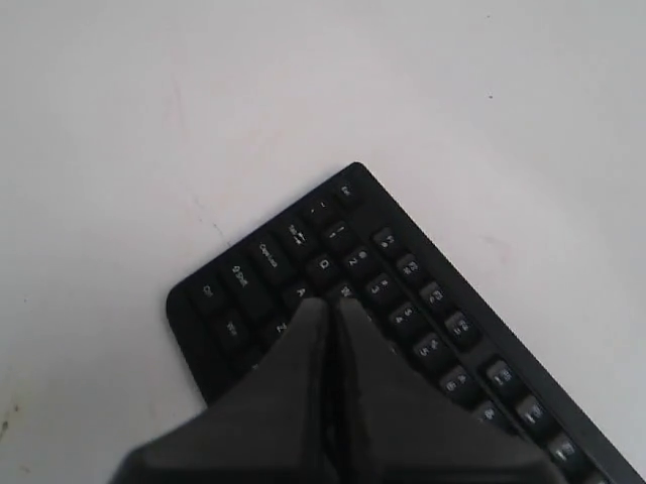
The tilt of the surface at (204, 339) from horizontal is 14°.
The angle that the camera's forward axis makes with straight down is 22°.
